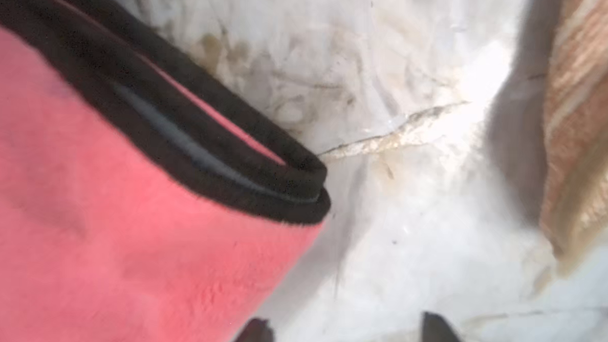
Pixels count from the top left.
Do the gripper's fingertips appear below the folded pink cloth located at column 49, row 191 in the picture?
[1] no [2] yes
[2]
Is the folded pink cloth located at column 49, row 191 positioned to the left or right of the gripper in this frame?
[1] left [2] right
[1]
